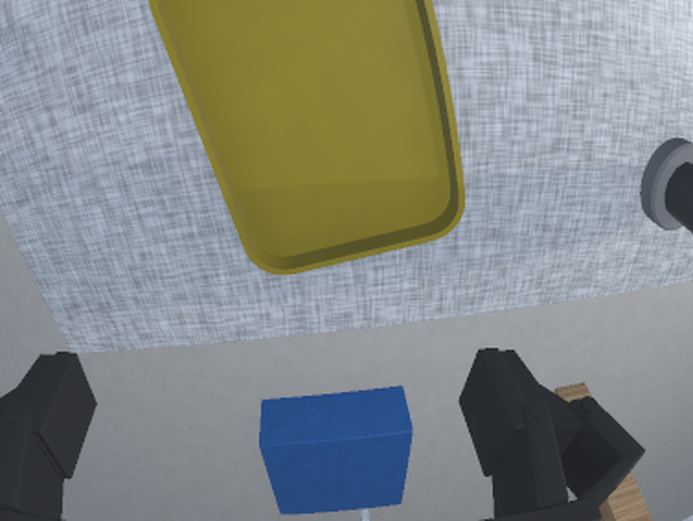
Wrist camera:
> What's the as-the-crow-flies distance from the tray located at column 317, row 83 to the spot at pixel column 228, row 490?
82.9 inches.
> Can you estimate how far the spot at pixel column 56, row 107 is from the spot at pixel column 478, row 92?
12.4 inches.
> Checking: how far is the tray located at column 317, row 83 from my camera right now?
11.4 inches.
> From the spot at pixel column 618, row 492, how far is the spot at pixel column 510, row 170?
61.6 inches.
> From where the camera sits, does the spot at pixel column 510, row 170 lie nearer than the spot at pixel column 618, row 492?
Yes.
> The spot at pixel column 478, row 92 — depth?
12.1 inches.
